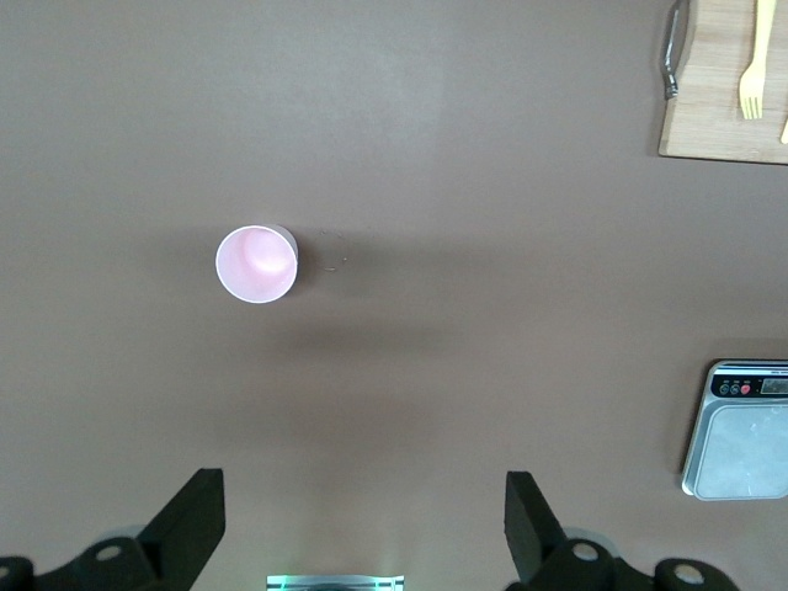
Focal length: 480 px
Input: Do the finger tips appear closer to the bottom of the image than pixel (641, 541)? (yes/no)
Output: No.
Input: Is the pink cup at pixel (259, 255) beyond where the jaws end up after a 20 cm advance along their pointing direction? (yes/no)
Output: Yes.
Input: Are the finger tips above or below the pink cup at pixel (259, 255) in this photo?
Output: Below.
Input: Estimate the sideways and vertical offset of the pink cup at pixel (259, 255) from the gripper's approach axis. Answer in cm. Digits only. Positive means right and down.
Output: -14.5, -8.0
